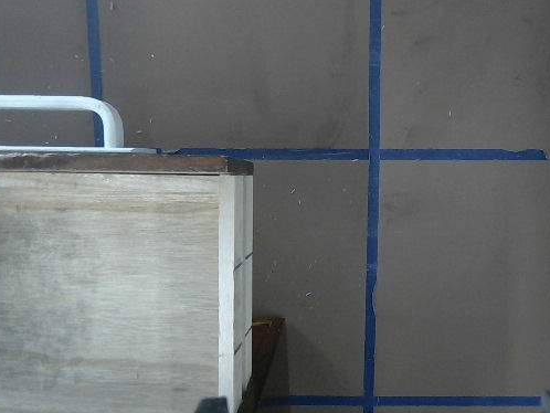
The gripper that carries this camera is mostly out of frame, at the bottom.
Input: tcp to the white handle along the approach axis, how far
Use cm. Roughly is fine.
Output: roughly 16 centimetres
Input: To line the hand up with the white handle, how far left or right, and how far up or down, in cm? Roughly is fine.
Output: 15 centimetres left and 11 centimetres up
